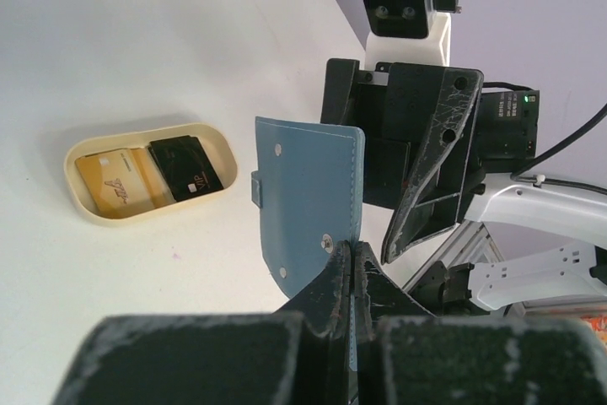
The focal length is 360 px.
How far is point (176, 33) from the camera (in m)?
0.550
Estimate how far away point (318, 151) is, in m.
0.154
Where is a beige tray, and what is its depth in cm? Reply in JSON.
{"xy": [133, 139], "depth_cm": 45.4}
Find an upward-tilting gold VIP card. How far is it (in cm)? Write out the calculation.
Location: (123, 180)
Edge pixels: (114, 150), (134, 214)
Apparent size = sqrt((134 - 114)^2 + (214 - 150)^2) = 67 px
True size: about 8.5 cm
Distance from the camera = focal length * true size / apparent size = 360 * 8.5 / 67 = 45.7 cm
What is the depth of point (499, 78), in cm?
71.9
